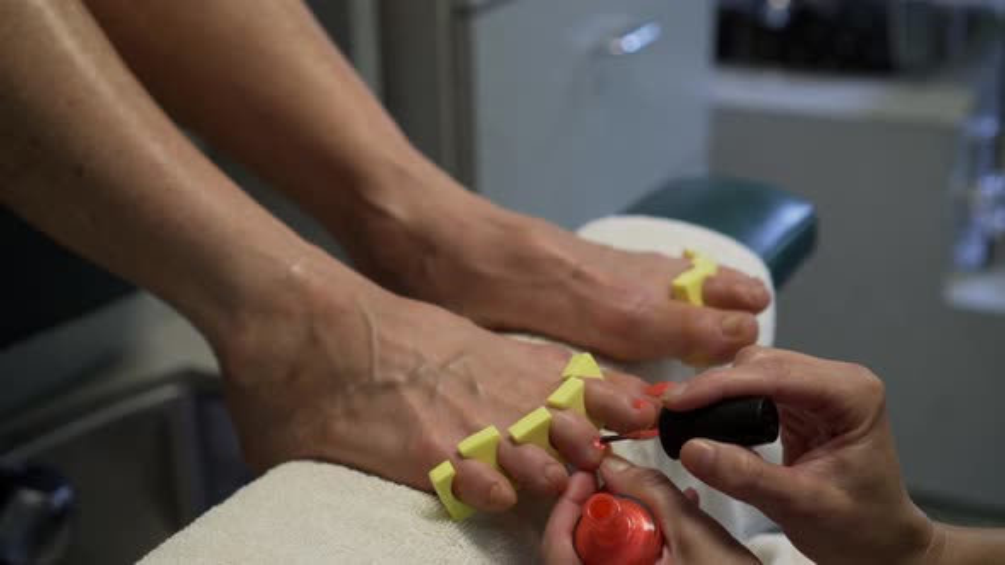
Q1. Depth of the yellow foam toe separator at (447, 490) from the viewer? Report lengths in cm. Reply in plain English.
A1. Around 76.6 cm.

